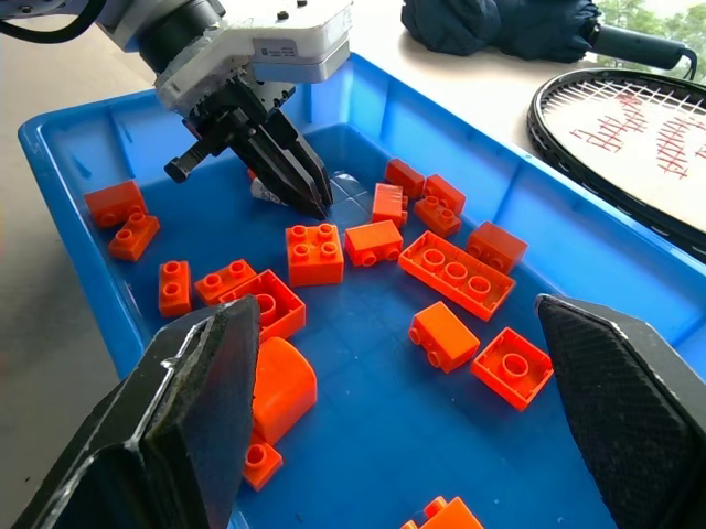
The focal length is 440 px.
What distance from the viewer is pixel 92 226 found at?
242 millimetres

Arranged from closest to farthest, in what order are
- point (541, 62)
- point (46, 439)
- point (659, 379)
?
point (659, 379)
point (46, 439)
point (541, 62)

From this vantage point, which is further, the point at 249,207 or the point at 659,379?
the point at 249,207

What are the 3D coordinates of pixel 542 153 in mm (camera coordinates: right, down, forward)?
(159, -92, 356)

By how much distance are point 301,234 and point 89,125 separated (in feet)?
0.464

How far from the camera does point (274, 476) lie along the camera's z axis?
178 millimetres

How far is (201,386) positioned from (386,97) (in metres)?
0.291

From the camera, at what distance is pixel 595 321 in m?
0.078

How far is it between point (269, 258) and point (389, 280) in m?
0.072

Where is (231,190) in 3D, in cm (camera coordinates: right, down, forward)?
(-7.9, -5.1, 29.6)

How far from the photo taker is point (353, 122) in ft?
1.150

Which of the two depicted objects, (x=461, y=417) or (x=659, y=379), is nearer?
(x=659, y=379)

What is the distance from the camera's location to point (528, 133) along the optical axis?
0.376 meters

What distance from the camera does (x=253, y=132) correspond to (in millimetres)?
243

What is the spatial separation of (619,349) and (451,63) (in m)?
0.473

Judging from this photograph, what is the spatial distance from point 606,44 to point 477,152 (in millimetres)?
346

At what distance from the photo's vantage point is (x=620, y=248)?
21.9 centimetres

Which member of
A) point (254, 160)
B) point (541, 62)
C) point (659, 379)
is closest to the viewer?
point (659, 379)

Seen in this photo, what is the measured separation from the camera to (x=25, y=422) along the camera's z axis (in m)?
0.193

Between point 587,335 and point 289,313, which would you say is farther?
point 289,313

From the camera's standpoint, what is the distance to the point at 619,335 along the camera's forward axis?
72mm

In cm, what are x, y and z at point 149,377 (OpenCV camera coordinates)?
(-3.0, 1.7, 6.5)

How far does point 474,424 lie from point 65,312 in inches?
8.52
